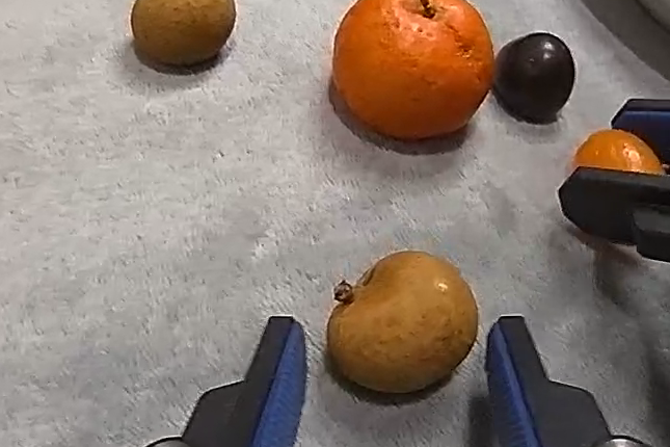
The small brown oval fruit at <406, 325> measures 2.9 cm across.
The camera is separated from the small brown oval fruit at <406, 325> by 11.1 cm.
